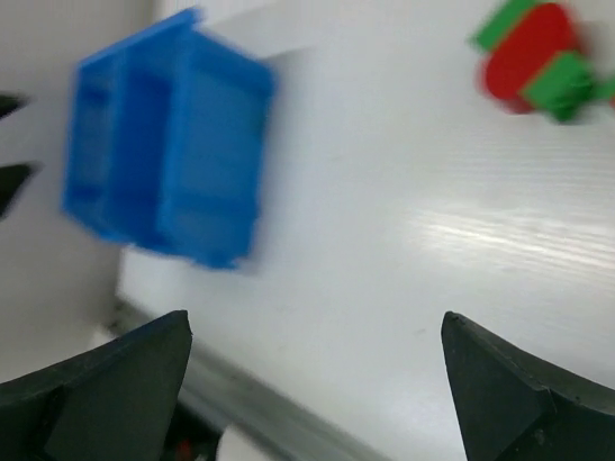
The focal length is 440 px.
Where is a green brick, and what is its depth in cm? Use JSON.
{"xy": [562, 87], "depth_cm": 25.5}
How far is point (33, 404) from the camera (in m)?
0.074
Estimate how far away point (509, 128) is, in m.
0.306
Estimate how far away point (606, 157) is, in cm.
26.5
